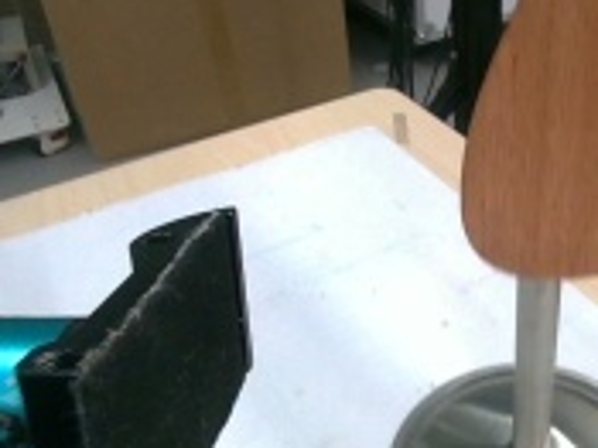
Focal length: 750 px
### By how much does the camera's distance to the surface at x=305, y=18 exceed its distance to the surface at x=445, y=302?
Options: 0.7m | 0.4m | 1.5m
1.5m

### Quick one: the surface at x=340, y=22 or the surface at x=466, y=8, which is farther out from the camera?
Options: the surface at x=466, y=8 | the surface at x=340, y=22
the surface at x=340, y=22

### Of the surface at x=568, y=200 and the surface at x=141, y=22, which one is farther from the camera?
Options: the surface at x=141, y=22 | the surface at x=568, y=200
the surface at x=141, y=22

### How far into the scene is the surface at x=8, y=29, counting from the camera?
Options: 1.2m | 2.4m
2.4m

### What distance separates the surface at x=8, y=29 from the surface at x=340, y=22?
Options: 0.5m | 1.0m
1.0m

